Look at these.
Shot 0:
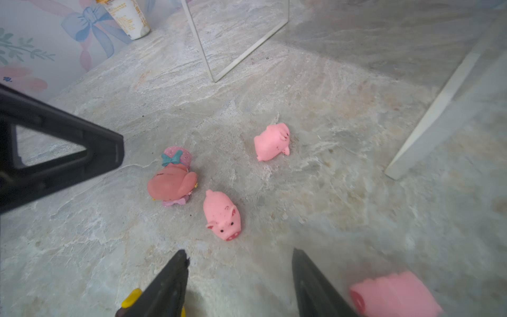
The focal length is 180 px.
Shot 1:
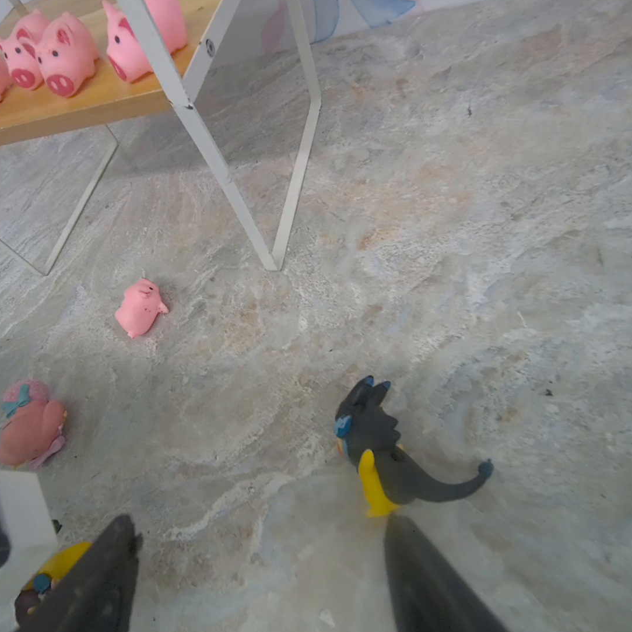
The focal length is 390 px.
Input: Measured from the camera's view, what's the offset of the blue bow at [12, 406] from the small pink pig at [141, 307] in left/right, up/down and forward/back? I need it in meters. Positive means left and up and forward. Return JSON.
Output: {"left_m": 0.101, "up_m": -0.076, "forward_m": -0.012}
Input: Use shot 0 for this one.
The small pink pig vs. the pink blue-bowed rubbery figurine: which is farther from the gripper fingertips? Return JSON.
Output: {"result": "pink blue-bowed rubbery figurine"}
